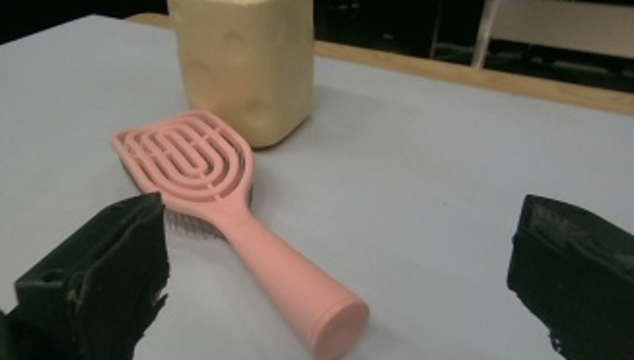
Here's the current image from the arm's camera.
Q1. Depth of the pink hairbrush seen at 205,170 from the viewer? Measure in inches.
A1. That's 10.1 inches.

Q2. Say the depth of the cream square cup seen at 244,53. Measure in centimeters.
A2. Maybe 27.3 centimeters.

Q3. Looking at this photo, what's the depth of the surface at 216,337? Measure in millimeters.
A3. About 197 millimeters.

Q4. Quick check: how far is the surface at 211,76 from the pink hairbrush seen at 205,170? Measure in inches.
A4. It comes to 3.0 inches.

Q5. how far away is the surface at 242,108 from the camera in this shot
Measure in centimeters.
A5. It's roughly 29.8 centimeters from the lens.

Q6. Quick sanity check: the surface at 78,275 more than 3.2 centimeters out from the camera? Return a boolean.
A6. True

